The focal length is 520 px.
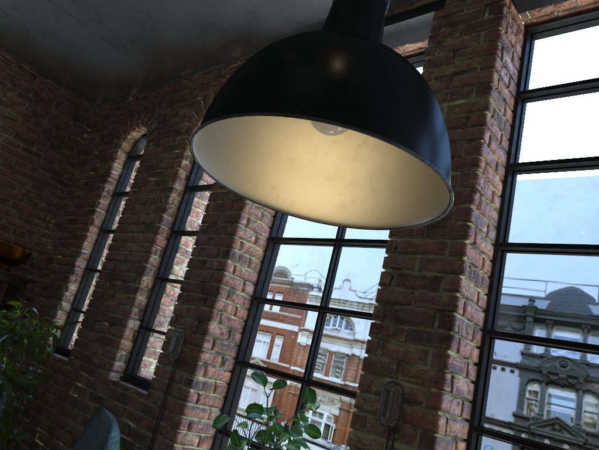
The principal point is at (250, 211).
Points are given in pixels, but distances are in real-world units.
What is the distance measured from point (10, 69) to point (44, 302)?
1897 millimetres

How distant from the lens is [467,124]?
2.02 meters

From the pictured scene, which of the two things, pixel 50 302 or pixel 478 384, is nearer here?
pixel 478 384

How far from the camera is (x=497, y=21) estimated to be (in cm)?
210

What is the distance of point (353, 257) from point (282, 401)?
0.76 metres

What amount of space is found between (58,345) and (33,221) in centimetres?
113

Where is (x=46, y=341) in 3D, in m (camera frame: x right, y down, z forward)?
(-1.14, 0.73, 2.89)

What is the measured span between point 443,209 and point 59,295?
3.33 meters

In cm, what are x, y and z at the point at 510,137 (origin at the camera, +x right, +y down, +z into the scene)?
(107, -31, 213)

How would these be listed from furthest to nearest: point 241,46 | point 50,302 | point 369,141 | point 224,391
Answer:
point 50,302
point 241,46
point 224,391
point 369,141

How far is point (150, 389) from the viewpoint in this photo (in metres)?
2.69

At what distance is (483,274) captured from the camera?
1.92 meters

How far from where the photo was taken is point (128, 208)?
3.57 m

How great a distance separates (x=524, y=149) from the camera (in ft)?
6.95

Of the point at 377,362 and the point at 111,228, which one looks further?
the point at 111,228

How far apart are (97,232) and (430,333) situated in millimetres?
2817

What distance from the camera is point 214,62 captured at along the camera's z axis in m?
3.49

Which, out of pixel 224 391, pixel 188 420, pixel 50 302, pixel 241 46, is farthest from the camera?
pixel 50 302

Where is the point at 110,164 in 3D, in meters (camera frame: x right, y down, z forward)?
(-1.10, -0.37, 4.05)

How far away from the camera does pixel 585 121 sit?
1.99m

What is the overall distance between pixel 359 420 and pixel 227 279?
3.42 feet

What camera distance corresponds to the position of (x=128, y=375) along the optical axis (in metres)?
3.01

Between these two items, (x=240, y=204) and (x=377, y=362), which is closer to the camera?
(x=377, y=362)
